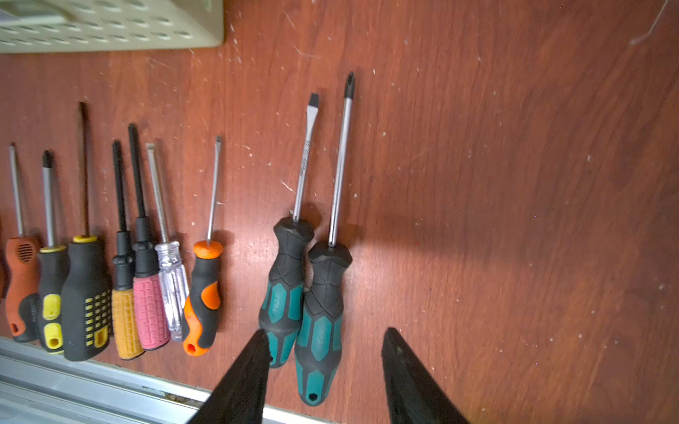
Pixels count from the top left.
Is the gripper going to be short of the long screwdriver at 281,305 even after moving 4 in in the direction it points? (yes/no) no
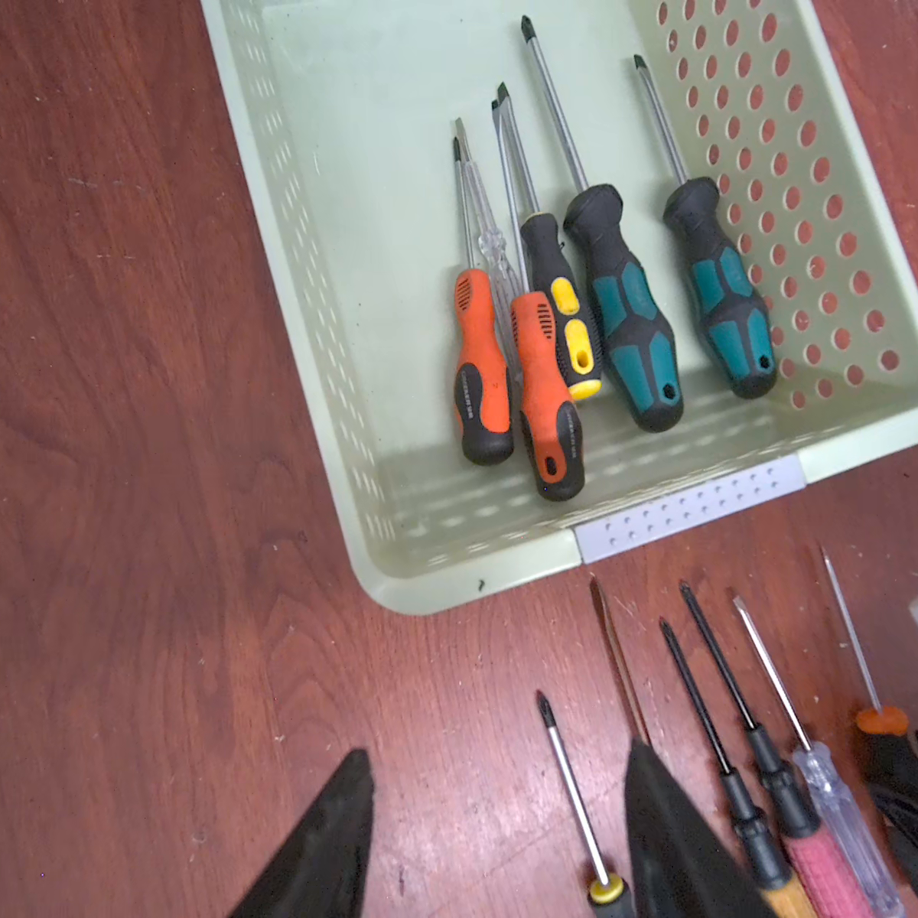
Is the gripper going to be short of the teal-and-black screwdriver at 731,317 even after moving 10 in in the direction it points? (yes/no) no
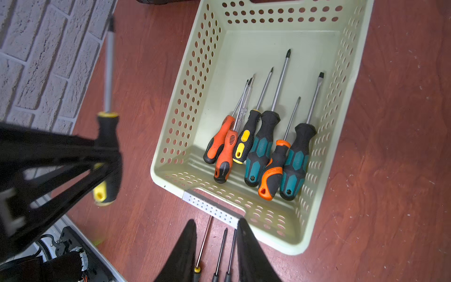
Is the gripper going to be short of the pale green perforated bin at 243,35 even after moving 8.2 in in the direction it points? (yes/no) yes
